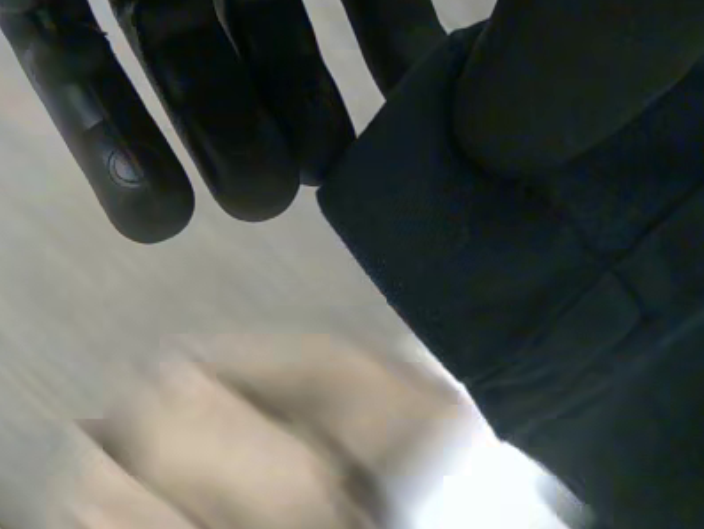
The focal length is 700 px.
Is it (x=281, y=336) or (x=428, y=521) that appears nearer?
(x=428, y=521)

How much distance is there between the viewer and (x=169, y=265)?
0.571m

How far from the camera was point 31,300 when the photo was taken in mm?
564

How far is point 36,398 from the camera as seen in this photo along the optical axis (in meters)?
0.577

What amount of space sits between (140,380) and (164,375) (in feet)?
0.491

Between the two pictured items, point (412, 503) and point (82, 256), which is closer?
point (412, 503)

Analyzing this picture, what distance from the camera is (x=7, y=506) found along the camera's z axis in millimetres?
588

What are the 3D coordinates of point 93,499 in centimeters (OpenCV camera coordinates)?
(-13.5, 12.3, 36.5)

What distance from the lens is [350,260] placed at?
1.922 ft

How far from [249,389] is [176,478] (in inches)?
3.82

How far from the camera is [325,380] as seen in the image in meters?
0.455

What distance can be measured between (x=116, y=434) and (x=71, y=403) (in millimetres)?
200

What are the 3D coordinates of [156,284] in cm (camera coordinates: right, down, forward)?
(-16.2, 1.6, 57.3)

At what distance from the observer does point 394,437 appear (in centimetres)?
43.3

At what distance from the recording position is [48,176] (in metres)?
0.549

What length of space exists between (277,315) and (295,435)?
23.8cm

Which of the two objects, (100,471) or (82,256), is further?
(82,256)
